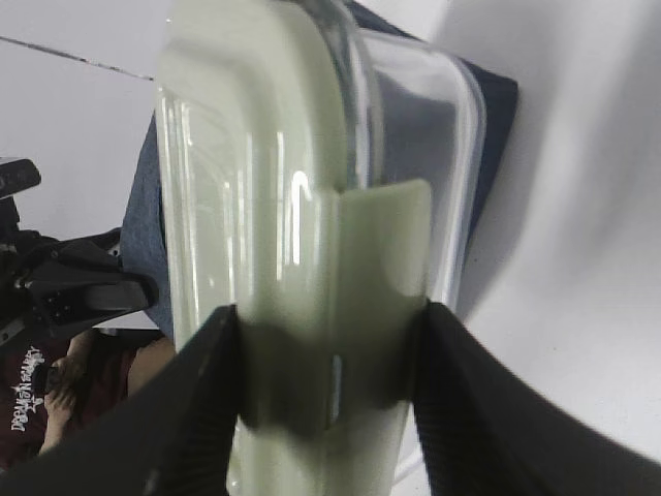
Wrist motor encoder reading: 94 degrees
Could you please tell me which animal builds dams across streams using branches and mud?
Beavers build dams across streams using branches and mud.
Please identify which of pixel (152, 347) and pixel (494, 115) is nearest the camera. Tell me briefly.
pixel (494, 115)
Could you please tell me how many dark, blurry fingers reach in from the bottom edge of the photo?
Two
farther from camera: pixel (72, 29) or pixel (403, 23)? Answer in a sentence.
Pixel (72, 29) is further away.
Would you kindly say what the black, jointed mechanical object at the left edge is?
A robot gripper
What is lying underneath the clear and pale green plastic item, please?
Dark blue fabric
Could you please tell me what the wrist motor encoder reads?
The wrist motor encoder reads 94 degrees.
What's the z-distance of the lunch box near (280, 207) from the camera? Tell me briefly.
9.7 centimetres, roughly.
